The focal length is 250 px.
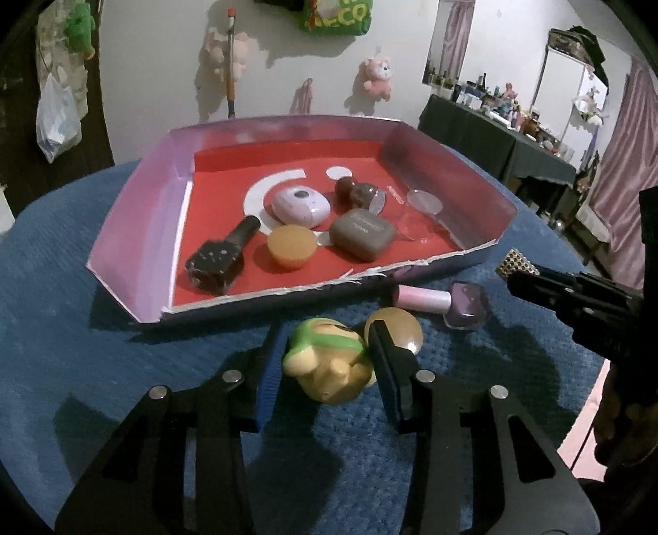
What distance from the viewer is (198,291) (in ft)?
0.535

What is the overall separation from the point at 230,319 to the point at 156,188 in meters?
0.153

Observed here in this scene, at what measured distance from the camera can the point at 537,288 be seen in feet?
0.403

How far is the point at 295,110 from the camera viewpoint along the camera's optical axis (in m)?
1.130

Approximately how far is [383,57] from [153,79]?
46.01 inches

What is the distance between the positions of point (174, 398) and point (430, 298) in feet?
0.536

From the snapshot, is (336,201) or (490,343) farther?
(336,201)

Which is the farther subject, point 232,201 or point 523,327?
point 232,201

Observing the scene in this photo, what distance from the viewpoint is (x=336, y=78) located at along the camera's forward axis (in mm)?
1053

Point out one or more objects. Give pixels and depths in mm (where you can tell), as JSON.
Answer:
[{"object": "pink-walled tray", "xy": [136, 231], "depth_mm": 149}, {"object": "lilac case", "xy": [302, 206], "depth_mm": 210}, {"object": "green band", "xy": [334, 339]}, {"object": "blue cloth", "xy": [82, 288]}, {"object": "grey case", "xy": [362, 239], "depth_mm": 198}, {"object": "dark bottle", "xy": [222, 259], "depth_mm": 159}]

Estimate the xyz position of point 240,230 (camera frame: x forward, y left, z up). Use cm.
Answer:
(19.1, 6.8, 2.5)

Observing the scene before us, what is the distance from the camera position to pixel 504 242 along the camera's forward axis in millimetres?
259

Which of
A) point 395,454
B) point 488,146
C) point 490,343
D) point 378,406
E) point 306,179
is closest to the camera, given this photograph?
point 395,454

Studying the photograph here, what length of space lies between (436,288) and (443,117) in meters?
1.436

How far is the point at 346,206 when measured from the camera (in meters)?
0.259

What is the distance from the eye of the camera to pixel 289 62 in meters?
0.928

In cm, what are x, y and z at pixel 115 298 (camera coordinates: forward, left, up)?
(10.7, 12.0, -2.0)

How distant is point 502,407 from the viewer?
0.052 meters
